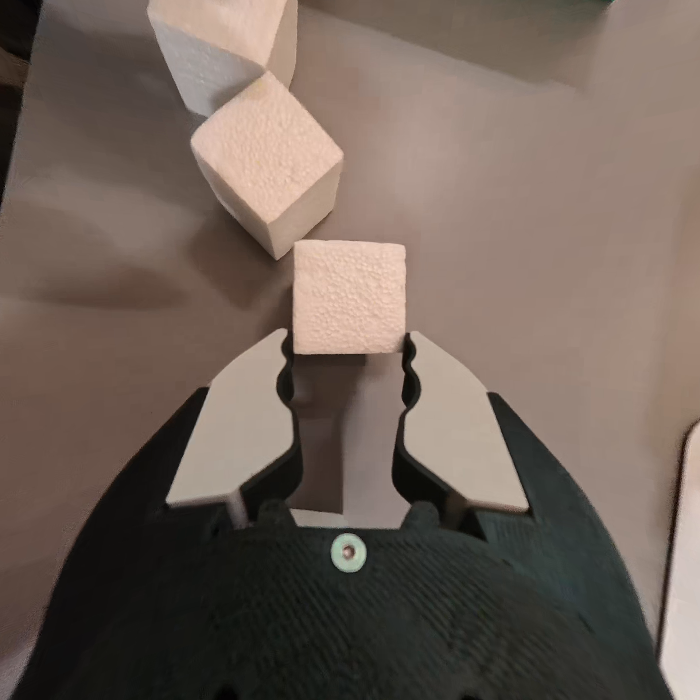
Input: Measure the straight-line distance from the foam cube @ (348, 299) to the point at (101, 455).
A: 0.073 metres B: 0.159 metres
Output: B
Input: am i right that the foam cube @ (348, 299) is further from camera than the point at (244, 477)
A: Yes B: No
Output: A
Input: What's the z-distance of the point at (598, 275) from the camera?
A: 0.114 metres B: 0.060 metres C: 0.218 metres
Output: C
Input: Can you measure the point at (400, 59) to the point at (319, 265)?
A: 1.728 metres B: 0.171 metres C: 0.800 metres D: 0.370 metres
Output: B
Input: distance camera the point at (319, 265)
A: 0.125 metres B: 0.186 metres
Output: A
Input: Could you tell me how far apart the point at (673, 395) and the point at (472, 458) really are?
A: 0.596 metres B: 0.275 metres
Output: B
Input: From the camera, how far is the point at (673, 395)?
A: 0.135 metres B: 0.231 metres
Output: B
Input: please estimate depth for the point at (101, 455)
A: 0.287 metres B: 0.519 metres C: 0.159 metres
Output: C
